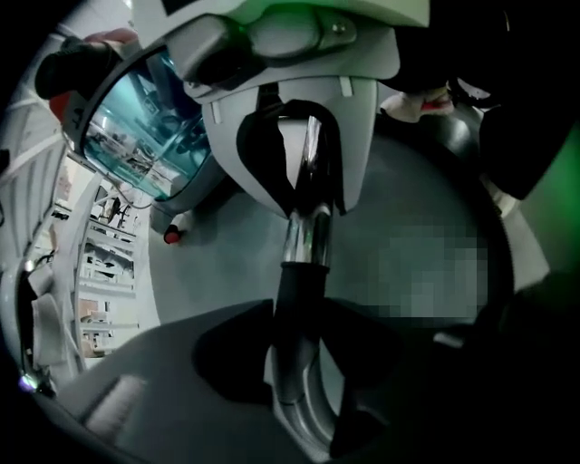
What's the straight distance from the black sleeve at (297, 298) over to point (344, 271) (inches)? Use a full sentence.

Taking depth into account, the black sleeve at (297, 298) and point (344, 271) are 4 inches apart.

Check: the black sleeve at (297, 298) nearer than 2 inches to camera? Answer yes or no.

No

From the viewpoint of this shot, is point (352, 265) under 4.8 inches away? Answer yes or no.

No

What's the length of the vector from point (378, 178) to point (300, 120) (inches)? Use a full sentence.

In the real scene, point (378, 178) and point (300, 120) are separated by 11 inches, point to point.

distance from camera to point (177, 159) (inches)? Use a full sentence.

Point (177, 159) is at a depth of 7 inches.

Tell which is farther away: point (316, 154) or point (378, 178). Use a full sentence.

Of point (316, 154) and point (378, 178), the camera is farther from point (378, 178).

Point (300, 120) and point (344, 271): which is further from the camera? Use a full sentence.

From the camera's viewpoint, the farther of point (300, 120) and point (344, 271) is point (300, 120).

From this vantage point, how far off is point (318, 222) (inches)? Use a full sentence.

The depth of point (318, 222) is 4 inches.

